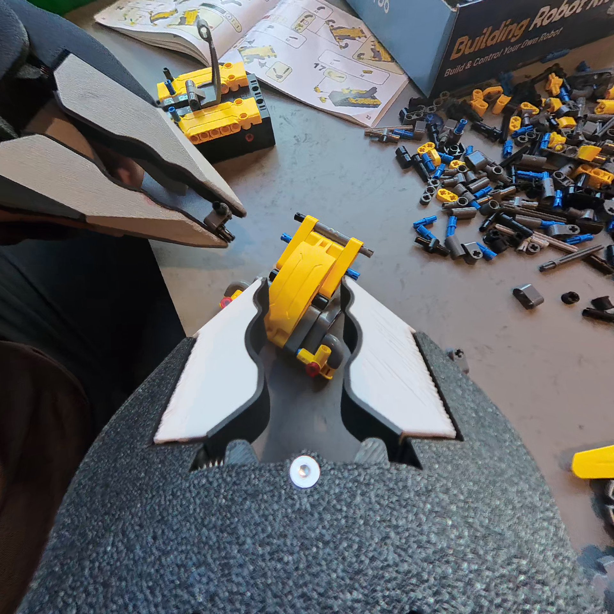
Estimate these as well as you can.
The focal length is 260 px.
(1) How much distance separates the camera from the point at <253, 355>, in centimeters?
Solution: roughly 8.6 cm
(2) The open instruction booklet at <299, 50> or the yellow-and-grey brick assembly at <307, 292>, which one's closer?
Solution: the yellow-and-grey brick assembly
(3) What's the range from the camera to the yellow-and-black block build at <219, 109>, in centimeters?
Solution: roughly 19.6 cm
